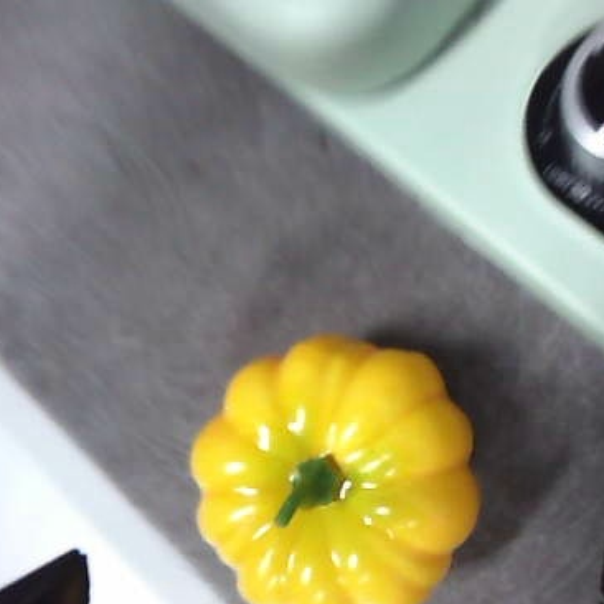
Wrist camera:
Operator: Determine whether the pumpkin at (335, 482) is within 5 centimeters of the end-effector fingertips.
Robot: No
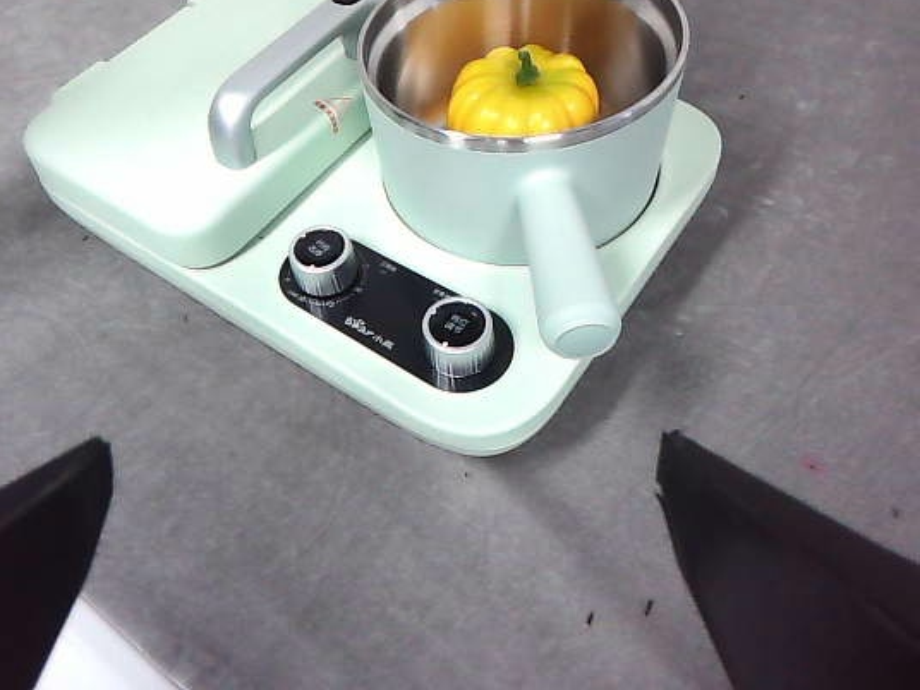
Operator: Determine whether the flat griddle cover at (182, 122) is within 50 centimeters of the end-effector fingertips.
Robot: Yes
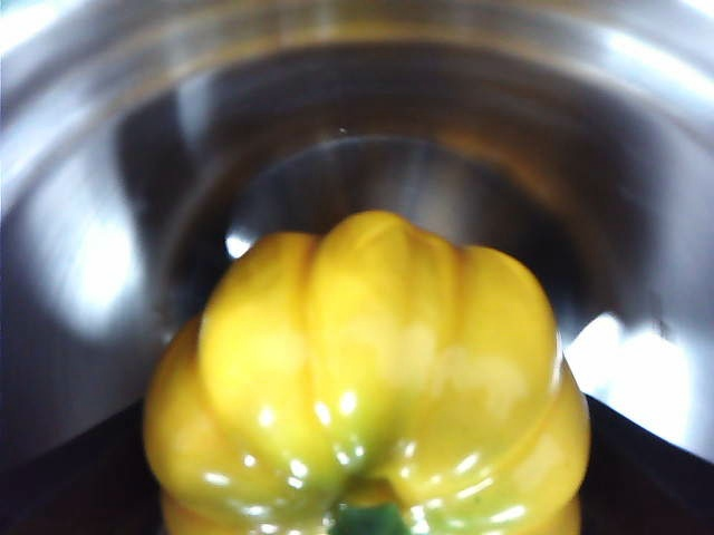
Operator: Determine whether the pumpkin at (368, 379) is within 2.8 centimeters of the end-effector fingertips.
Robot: No
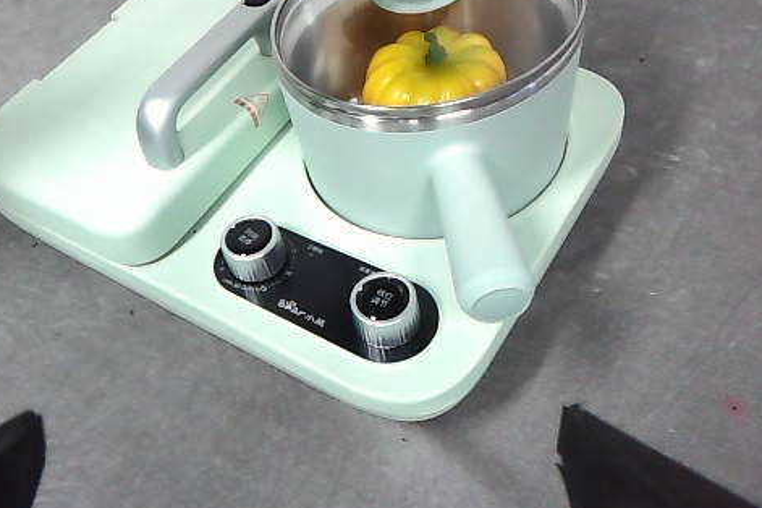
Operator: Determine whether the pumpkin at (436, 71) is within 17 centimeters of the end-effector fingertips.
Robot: No
